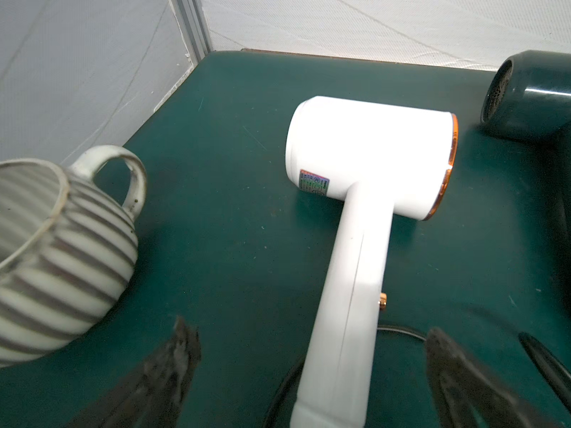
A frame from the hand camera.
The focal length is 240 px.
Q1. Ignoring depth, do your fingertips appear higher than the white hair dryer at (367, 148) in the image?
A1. no

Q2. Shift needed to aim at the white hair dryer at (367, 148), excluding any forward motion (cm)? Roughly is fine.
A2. 4 right, then 5 up

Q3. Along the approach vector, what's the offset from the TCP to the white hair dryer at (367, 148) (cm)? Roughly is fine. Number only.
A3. 9

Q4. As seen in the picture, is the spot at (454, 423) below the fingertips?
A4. yes

